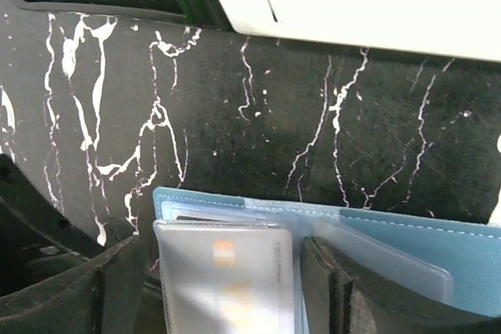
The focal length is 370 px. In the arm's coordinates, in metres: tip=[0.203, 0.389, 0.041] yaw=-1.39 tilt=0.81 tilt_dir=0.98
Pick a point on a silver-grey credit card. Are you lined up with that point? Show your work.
Silver-grey credit card: at (223, 281)
Going straight down, the gripper lands at: (223, 242)
Error right in the picture ≈ 0.006 m
Error up in the picture ≈ -0.012 m
Picture right, in the arm's axes = (cos(yaw), sin(yaw)) = (cos(-1.39), sin(-1.39)) = (0.180, -0.984)
Picture up, in the arm's axes = (-sin(yaw), cos(yaw)) = (0.984, 0.180)
Move = error right × picture right + error up × picture up = 0.006 × (0.180, -0.984) + (-0.012) × (0.984, 0.180) = (-0.011, -0.008) m
Target = tip + move = (0.203, 0.389) + (-0.011, -0.008) = (0.192, 0.381) m
Length of the move = √((-0.011)² + (-0.008)²) = 0.014 m
Lined up (within 0.02 m)? 0.014 < 0.02, so yes
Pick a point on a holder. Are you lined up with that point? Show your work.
Holder: at (480, 263)
Going straight down, the gripper lands at: (223, 242)
Error right in the picture ≈ 0.086 m
Error up in the picture ≈ 0.009 m, after correcting for the viewing angle (in raw pixels, the point is below the landing spot)
Picture right, in the arm's axes = (cos(yaw), sin(yaw)) = (cos(-1.39), sin(-1.39)) = (0.180, -0.984)
Picture up, in the arm's axes = (-sin(yaw), cos(yaw)) = (0.984, 0.180)
Move = error right × picture right + error up × picture up = 0.086 × (0.180, -0.984) + 0.009 × (0.984, 0.180) = (0.024, -0.083) m
Target = tip + move = (0.203, 0.389) + (0.024, -0.083) = (0.227, 0.306) m
Length of the move = √(0.024² + (-0.083)²) = 0.086 m
Lined up (within 0.02 m)? 0.086 ≥ 0.02, so no
